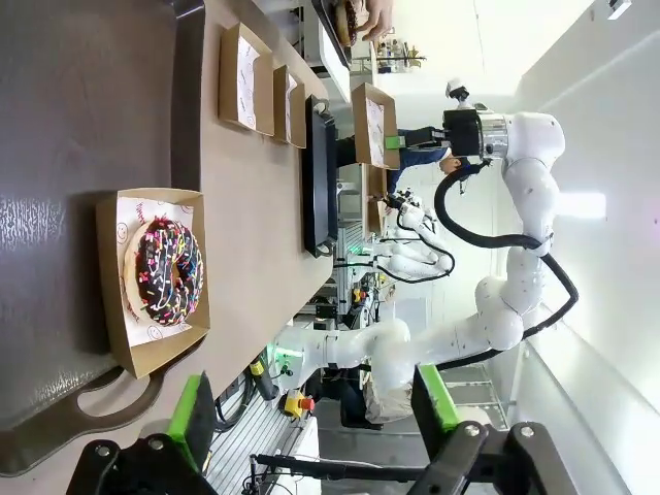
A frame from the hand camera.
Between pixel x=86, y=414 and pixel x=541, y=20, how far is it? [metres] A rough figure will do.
4.51 metres

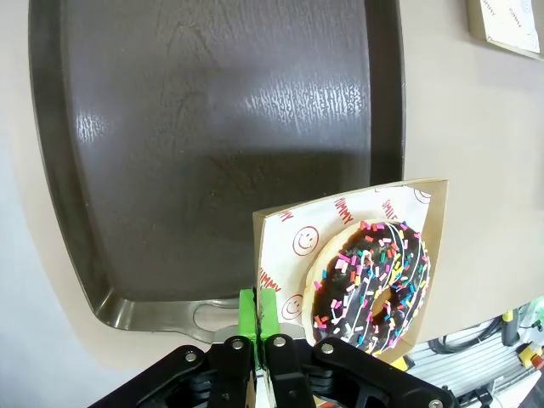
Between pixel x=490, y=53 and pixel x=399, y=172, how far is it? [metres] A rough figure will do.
0.17 metres

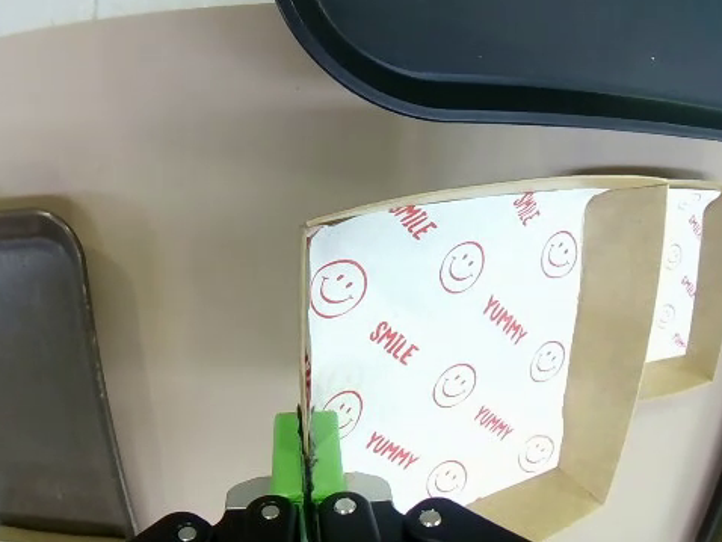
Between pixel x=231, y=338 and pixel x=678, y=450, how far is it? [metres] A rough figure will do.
0.38 metres

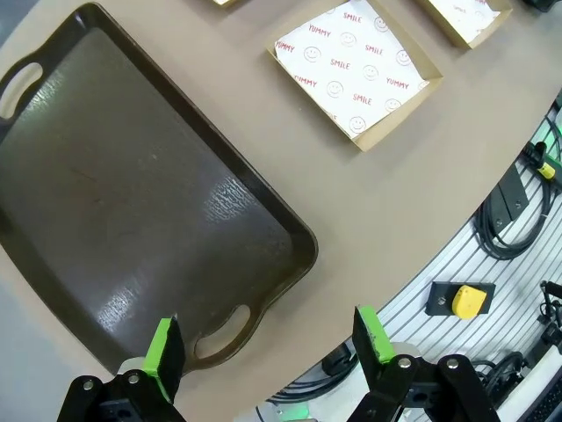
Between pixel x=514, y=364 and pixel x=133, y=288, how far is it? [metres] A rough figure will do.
0.76 metres

